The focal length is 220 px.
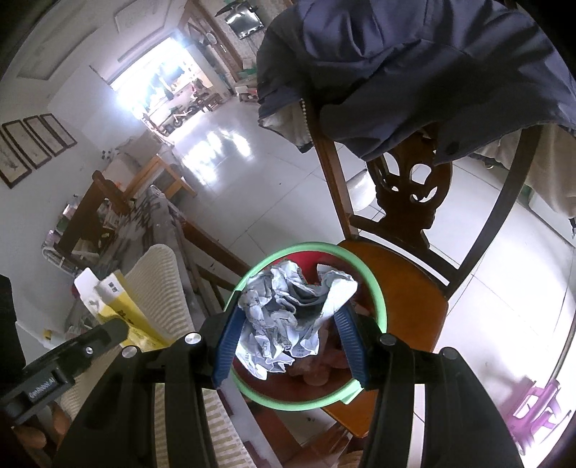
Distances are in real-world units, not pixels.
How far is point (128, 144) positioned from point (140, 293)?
3449 millimetres

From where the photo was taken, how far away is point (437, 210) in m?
0.923

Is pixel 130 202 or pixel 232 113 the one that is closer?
pixel 130 202

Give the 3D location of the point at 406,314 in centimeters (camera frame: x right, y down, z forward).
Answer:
(27.4, 16.5, 43.8)

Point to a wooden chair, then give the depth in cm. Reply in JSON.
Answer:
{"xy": [406, 283], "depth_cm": 47.6}

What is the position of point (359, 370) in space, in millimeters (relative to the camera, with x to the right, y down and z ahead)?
(27, 47, 69)

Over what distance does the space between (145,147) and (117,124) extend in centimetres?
74.3

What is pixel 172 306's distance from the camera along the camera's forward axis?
0.291 meters

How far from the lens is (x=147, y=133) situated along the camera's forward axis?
2621mm

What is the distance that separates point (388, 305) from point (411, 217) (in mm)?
216

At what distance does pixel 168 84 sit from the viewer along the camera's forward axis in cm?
357.3

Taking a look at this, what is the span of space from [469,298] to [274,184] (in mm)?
1414

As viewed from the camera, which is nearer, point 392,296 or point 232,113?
point 392,296

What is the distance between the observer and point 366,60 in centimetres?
16.9

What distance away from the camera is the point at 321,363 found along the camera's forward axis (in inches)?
15.01

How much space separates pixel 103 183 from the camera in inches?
22.43

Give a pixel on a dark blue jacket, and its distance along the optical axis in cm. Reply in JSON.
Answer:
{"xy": [414, 72], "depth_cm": 14.7}

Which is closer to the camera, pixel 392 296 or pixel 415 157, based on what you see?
pixel 415 157

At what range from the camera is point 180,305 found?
29.3cm
